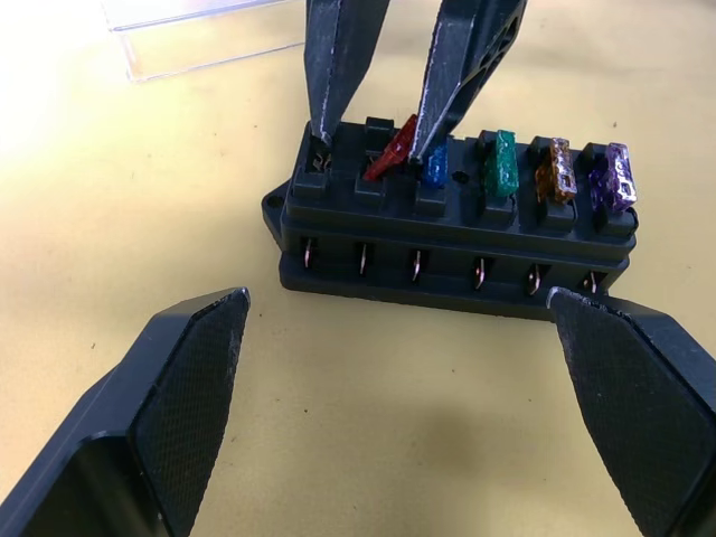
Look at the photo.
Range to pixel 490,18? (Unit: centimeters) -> 10 centimeters
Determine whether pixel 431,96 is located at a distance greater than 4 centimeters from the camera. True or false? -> true
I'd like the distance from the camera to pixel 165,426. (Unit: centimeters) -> 6 centimeters
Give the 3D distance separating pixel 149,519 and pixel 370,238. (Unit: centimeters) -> 8 centimeters
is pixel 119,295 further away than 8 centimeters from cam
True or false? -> true
